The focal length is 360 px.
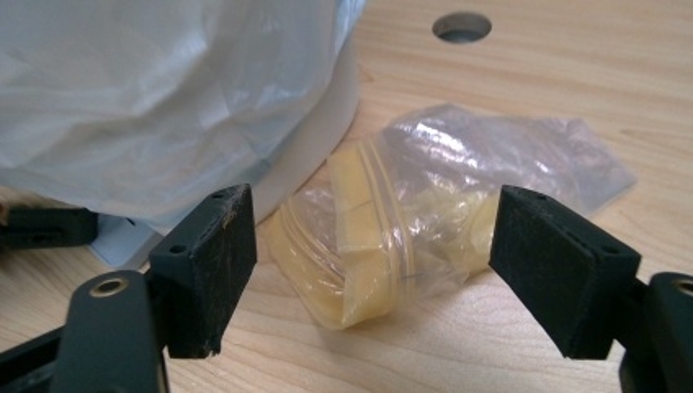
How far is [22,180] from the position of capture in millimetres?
132

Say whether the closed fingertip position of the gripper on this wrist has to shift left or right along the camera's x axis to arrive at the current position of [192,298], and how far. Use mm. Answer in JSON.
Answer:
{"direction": "left", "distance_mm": 38}

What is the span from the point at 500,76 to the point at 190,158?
0.752 feet

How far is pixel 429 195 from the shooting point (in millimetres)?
176

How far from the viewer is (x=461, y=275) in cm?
17.8

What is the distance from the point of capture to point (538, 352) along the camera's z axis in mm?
159

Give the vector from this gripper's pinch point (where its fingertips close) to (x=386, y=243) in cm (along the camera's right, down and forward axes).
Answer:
(0.9, 1.4, 4.5)

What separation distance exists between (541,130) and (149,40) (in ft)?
0.74

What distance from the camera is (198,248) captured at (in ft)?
0.22

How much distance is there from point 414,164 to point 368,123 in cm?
7.9

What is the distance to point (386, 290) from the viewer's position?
0.15 meters

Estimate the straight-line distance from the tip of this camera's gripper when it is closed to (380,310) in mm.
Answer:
63

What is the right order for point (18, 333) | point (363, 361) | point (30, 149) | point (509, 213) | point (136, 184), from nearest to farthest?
point (509, 213), point (30, 149), point (136, 184), point (363, 361), point (18, 333)

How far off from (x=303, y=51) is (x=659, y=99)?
0.790 ft

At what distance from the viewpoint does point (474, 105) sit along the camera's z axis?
25.3cm

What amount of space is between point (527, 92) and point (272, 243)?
20.5 centimetres

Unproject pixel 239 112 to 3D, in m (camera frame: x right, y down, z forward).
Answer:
(-0.041, -0.033, 0.137)

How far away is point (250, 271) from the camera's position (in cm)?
9.6

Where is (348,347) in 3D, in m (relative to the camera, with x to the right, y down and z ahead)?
(0.002, 0.074, 0.172)

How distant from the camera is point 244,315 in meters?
0.19

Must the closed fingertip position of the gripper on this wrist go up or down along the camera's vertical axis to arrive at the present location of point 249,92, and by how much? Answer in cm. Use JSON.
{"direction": "up", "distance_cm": 4.5}

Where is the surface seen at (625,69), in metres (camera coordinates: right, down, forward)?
(0.198, -0.090, 0.250)

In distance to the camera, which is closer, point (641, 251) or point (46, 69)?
point (46, 69)

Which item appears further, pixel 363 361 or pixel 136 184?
pixel 363 361

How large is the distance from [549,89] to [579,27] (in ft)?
0.27

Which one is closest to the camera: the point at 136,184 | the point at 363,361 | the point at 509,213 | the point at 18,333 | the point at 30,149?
the point at 509,213

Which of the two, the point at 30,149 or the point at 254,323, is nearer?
the point at 30,149
